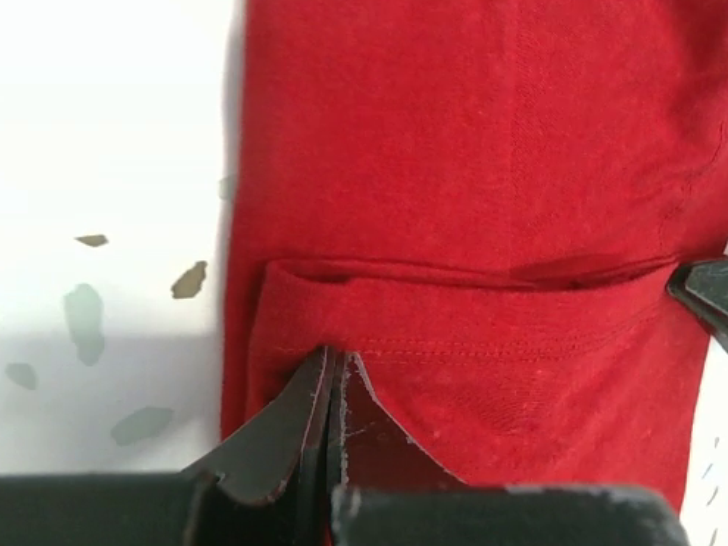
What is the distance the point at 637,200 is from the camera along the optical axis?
227 millimetres

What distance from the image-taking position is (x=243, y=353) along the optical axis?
0.471ft

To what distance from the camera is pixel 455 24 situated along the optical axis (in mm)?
153

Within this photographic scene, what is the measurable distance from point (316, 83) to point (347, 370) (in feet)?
0.220

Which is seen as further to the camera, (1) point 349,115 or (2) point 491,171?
(2) point 491,171

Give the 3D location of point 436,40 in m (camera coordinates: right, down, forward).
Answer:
(0.019, -0.062, 0.151)

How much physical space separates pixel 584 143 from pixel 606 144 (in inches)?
0.49

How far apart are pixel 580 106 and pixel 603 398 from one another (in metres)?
0.123

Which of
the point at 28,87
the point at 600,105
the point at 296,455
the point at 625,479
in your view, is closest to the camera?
the point at 296,455

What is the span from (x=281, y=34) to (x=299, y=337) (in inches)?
2.80

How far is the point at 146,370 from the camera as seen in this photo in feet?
0.430

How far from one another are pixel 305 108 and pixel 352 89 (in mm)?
14

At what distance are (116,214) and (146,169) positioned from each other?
11 millimetres

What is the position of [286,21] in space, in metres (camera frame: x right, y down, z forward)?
(-0.018, -0.056, 0.127)

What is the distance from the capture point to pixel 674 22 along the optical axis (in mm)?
212

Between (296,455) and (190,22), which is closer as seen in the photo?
(296,455)

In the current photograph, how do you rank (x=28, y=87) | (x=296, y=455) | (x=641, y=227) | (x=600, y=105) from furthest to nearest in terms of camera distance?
(x=641, y=227), (x=600, y=105), (x=28, y=87), (x=296, y=455)

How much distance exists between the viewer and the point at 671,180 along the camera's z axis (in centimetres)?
23.5

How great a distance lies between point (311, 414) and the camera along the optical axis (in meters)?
0.098

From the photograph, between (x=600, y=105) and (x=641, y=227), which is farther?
(x=641, y=227)

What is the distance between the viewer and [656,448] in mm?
286

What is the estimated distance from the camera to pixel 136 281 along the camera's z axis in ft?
0.410

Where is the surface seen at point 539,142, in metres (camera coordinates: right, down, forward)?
(0.058, -0.043, 0.188)
